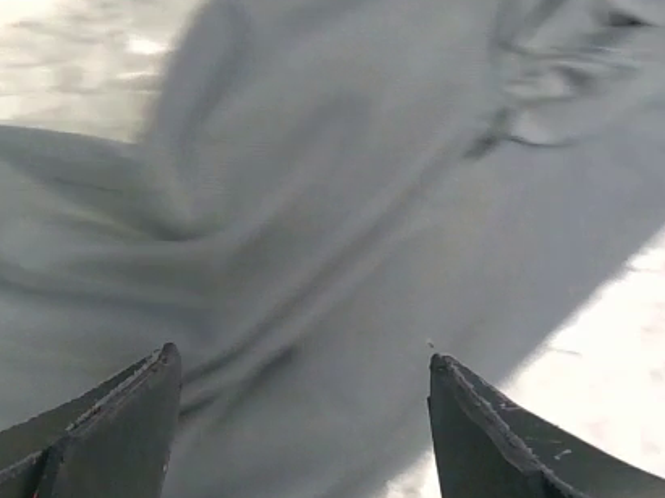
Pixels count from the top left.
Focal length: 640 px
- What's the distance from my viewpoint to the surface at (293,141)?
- The camera is 23.3 cm from the surface at (293,141).
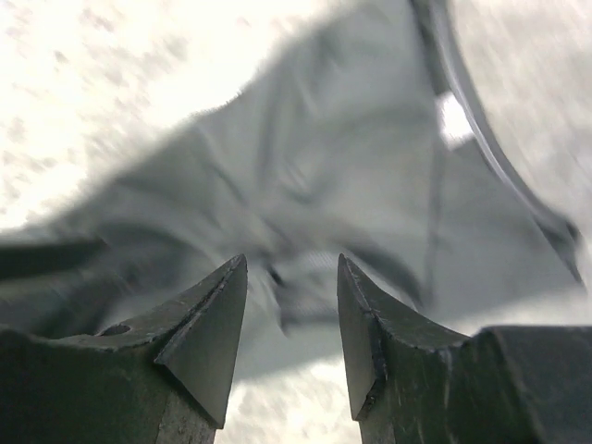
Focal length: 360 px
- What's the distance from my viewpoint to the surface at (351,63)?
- The camera is 22.8 cm from the surface at (351,63).
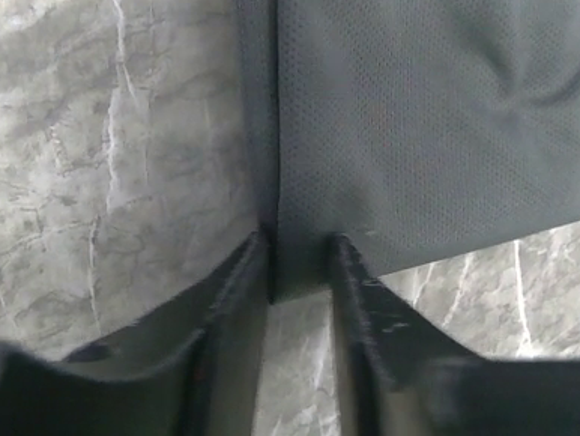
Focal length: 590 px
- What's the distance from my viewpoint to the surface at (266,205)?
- The camera is 14.9 cm from the surface at (266,205).
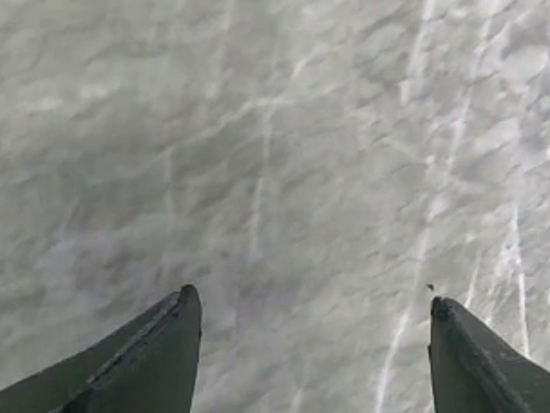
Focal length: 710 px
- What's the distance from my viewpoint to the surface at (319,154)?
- The camera is 23.5 cm from the surface at (319,154).
